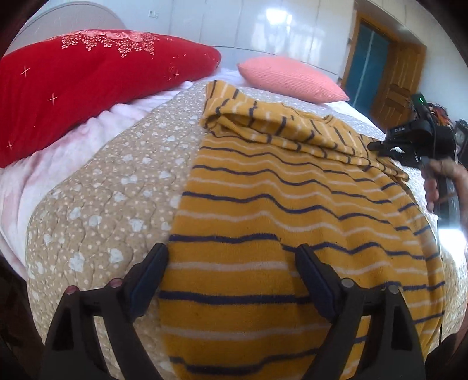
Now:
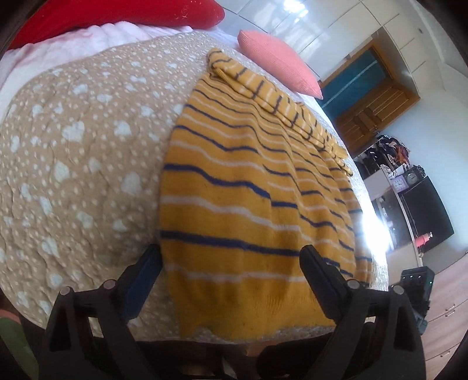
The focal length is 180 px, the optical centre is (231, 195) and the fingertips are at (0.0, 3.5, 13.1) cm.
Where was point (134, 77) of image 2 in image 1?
[125, 178]
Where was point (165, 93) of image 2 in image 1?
[159, 187]
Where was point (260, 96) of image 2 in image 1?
[277, 136]
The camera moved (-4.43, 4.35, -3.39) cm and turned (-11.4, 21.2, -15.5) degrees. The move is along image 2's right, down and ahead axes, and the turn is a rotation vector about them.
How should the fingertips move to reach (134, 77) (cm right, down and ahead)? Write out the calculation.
In image 1: (125, 178)
Lens distortion: too large to triangulate
Depth by eye ≈ 13.6 cm
Right of the camera ≈ -10.1 cm
Down from the camera ≈ -12.3 cm
Offset = (right, down, depth) − fingertips = (-10.1, -12.3, 13.6) − (0.0, 3.5, 13.1) = (-10.1, -15.8, 0.5) cm
Would closing now pinch that exact spot? no
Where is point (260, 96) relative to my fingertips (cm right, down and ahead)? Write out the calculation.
In image 1: (277, 136)
Lens distortion: significant, but it mostly cancels in the depth
Without the rotation = (277, 136) rotated by (11.4, -21.2, 15.5) degrees = (231, 103)
Shift in x = 231 − 260 = -29 px
Pixels from centre = 231 − 231 = 0 px
Depth = (focal length × move right − pixels from centre × move ahead) ÷ shift = (180 × (-4.43) − 0 × (-3.39)) ÷ (-29) = (-797.4 − 0) ÷ (-29) = -797.4 ÷ (-29) = 27.5 cm
Right of the camera ≈ 4.9 cm
Down from the camera ≈ -17.1 cm
Offset = (right, down, depth) − fingertips = (4.9, -17.1, 27.5) − (0.0, 3.5, 13.1) = (4.9, -20.6, 14.4) cm
Would closing now pinch that exact spot? no
